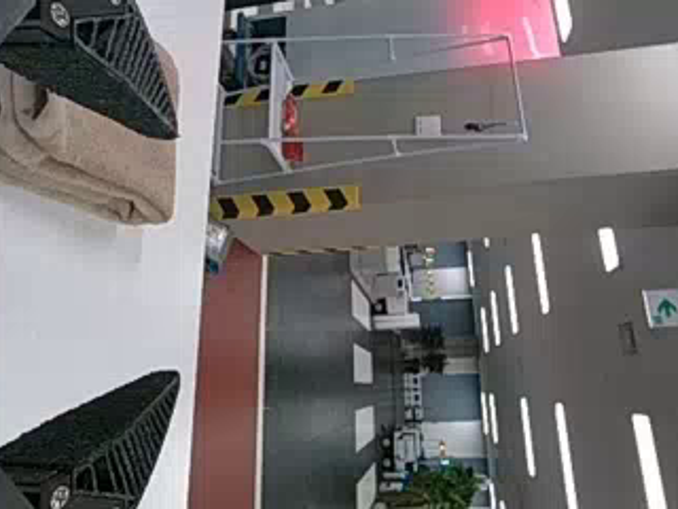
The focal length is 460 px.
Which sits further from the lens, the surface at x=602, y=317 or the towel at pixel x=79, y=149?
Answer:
surface at x=602, y=317
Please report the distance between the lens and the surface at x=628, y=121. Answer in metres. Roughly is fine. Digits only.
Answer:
2.08
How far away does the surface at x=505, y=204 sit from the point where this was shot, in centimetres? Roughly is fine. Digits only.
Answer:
233
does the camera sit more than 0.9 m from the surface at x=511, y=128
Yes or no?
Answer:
yes
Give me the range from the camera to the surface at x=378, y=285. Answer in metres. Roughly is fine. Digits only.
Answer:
8.77
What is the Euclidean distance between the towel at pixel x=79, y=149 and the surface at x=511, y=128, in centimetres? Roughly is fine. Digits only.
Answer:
217
